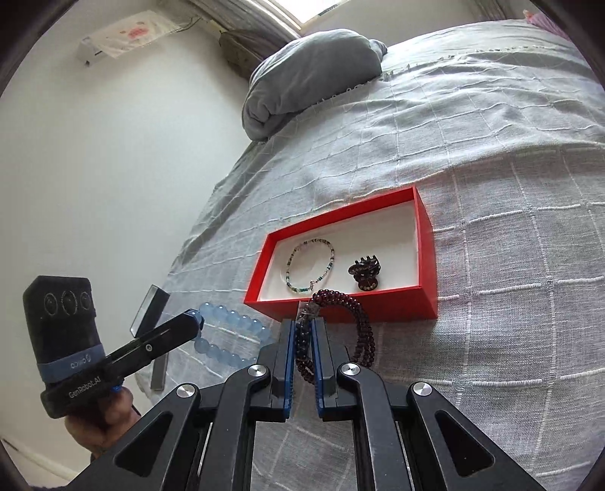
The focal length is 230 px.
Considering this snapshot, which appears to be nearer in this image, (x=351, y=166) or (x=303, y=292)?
(x=303, y=292)

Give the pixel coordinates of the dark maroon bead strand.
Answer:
[351,328]

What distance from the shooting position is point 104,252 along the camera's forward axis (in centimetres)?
92.3

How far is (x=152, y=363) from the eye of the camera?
1.627 feet

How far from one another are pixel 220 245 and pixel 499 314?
549mm

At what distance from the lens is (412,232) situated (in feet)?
0.539

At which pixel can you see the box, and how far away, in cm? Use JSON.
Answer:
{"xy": [423, 241], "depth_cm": 14.6}

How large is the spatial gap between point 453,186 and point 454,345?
0.159 meters

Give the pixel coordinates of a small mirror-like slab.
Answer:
[149, 309]

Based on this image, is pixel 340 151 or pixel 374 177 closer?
pixel 374 177

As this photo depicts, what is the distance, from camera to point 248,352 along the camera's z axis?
0.917ft

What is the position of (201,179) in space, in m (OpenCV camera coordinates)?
(-0.702, -0.590, 1.406)

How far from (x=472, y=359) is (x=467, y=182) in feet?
0.561

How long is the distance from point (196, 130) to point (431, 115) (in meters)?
1.651

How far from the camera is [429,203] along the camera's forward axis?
0.211 meters

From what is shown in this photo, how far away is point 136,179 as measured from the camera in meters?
1.061

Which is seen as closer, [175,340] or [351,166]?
[175,340]

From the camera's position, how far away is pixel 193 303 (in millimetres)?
476

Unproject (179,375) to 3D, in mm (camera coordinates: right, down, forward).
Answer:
(-248, 217, 378)

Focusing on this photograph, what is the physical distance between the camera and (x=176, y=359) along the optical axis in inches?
16.25
